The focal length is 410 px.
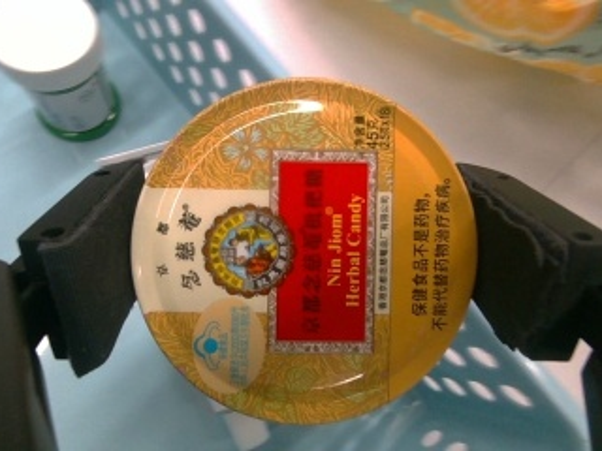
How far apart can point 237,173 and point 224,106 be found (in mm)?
13

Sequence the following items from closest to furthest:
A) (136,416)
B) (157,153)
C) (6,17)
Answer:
(6,17) → (136,416) → (157,153)

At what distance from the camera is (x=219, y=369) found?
74 millimetres

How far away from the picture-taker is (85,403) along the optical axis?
16.4cm

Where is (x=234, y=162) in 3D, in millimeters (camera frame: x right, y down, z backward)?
(-12, -11, -73)

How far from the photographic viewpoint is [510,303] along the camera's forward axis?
7.3 cm

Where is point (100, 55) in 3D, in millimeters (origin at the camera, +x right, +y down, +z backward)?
(-80, -68, -155)

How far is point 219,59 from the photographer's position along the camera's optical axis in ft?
0.496

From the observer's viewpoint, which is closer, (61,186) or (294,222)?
(294,222)

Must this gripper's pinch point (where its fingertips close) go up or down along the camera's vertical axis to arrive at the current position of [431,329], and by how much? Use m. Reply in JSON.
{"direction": "down", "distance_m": 0.024}

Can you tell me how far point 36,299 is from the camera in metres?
0.062

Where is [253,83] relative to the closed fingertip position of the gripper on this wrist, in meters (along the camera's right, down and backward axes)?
(-0.013, -0.046, -0.035)

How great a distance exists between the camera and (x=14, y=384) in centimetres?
4.4

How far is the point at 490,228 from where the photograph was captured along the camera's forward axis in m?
0.078

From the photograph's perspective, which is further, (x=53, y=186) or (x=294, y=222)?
(x=53, y=186)

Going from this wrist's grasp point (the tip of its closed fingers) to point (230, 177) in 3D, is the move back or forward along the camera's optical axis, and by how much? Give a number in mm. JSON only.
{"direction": "back", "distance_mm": 34}

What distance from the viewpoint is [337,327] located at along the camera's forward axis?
0.247 feet

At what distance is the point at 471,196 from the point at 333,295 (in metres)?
0.034

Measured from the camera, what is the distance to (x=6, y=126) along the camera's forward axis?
18.5 centimetres

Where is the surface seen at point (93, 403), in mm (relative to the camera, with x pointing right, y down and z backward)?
(-88, 75, -165)

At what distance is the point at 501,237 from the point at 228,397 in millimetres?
57

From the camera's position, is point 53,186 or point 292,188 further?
point 53,186

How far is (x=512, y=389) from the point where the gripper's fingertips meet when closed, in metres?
0.092

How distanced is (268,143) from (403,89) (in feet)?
0.607

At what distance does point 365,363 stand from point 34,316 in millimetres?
57

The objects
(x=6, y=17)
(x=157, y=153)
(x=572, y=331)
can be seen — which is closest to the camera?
(x=572, y=331)

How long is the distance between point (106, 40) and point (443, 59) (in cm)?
19.0
